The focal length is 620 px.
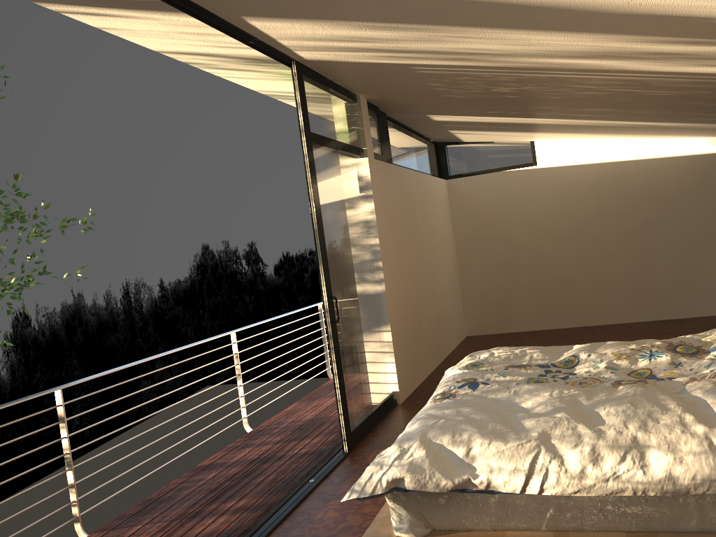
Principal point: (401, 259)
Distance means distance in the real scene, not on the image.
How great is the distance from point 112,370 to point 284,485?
1.17 metres

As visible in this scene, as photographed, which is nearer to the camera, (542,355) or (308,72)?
(542,355)

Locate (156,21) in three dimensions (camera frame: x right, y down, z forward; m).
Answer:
(-1.24, -1.21, 3.13)

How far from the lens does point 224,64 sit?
4.04m

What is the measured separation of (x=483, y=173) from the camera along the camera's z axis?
302 inches

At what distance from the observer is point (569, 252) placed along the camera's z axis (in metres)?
7.36

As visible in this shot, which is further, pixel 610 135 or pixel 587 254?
pixel 587 254

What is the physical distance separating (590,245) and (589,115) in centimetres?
212

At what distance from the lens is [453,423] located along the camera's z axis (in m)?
2.24

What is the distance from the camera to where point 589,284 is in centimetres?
732

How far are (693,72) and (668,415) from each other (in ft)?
8.91

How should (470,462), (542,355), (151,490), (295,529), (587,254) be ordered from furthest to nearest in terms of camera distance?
1. (151,490)
2. (587,254)
3. (542,355)
4. (295,529)
5. (470,462)

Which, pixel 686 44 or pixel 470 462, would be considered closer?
pixel 470 462

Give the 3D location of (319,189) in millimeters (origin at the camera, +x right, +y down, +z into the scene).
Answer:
(-525, -444, 3957)

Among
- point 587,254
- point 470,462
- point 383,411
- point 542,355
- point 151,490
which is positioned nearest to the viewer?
point 470,462

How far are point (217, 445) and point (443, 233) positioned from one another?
2533 cm

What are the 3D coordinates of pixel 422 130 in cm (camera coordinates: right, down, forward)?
(24, -141, 677)

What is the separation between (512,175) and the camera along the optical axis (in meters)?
7.49

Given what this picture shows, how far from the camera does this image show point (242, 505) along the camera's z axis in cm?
327

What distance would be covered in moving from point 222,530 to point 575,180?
566 cm

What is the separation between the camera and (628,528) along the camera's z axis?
6.45ft

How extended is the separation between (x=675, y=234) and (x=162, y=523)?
6035 mm

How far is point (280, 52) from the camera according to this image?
12.0ft
